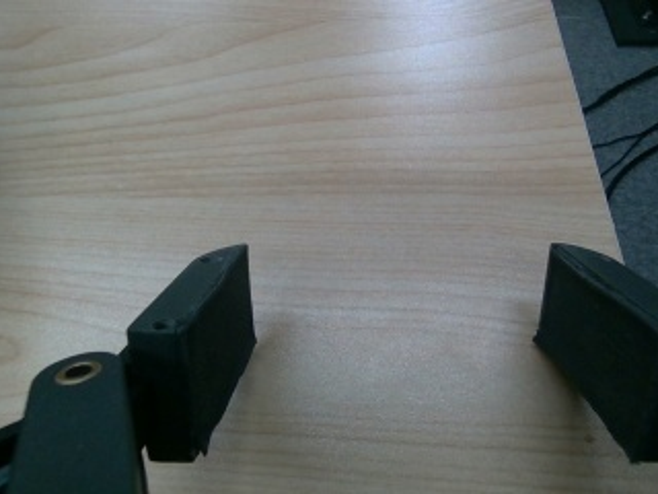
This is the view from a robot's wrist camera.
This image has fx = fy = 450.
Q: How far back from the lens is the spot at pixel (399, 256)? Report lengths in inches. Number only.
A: 4.6
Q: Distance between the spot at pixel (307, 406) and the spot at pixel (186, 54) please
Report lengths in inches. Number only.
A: 5.4
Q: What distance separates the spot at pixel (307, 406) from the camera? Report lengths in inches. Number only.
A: 4.0
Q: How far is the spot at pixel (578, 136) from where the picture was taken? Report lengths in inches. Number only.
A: 5.1
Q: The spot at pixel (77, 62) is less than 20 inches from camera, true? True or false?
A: True.
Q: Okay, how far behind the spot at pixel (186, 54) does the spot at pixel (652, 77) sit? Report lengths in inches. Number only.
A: 33.5
